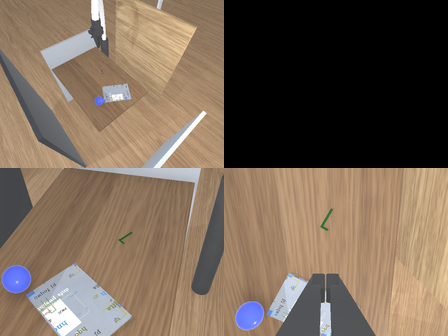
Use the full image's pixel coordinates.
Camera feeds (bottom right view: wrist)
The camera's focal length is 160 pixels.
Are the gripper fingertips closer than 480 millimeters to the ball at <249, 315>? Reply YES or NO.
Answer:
YES
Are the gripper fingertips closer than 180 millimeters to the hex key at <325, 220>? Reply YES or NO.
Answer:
NO
